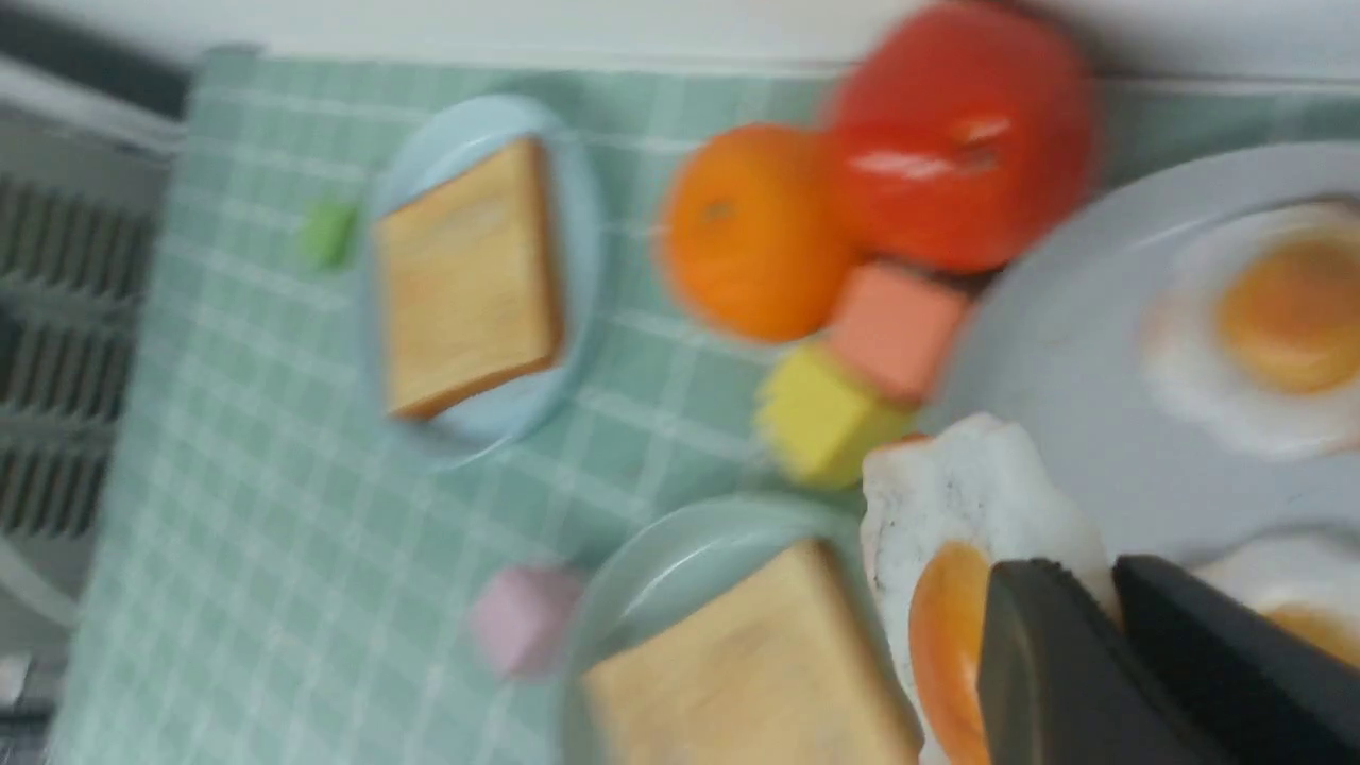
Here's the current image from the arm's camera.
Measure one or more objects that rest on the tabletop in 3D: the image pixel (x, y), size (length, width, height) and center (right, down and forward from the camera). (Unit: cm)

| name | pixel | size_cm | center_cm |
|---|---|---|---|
| yellow block | [820, 423] | [3.9, 3.8, 3.6] | [5.4, 1.3, 33.2] |
| pink block | [520, 619] | [4.2, 3.9, 3.8] | [-5.6, 10.0, 40.9] |

